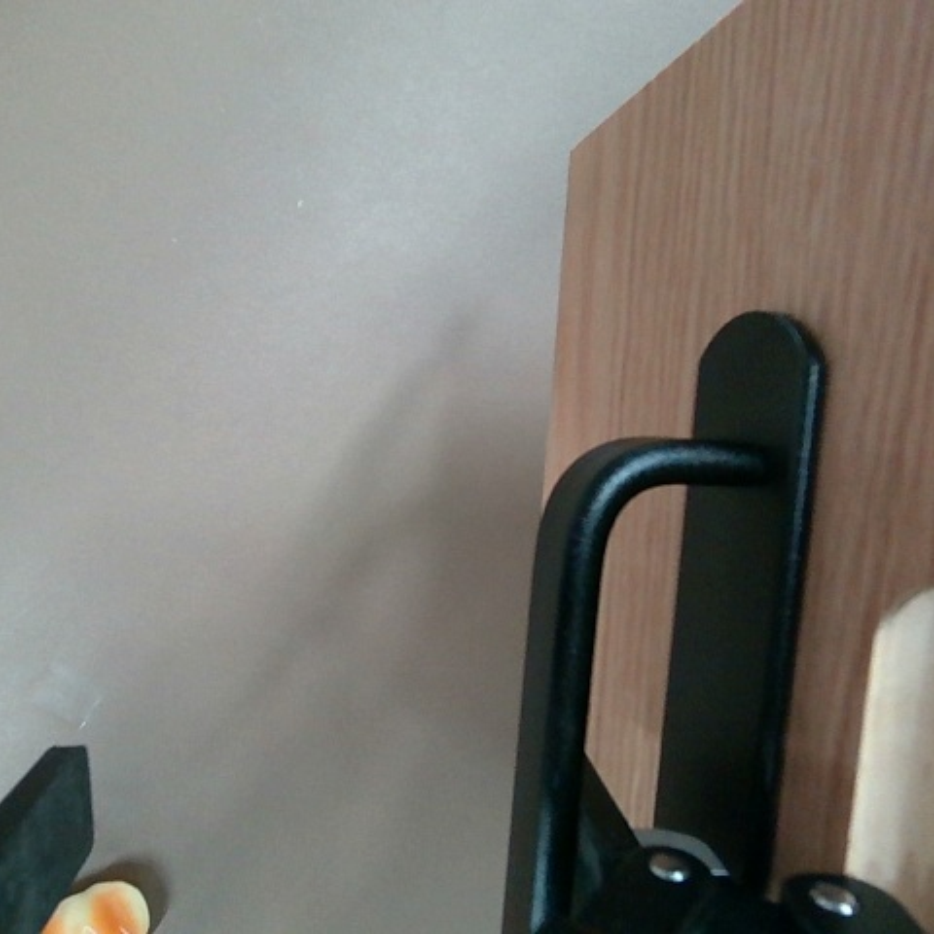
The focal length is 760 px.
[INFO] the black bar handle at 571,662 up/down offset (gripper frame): 3.4 cm up
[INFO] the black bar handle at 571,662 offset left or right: 4.2 cm to the right
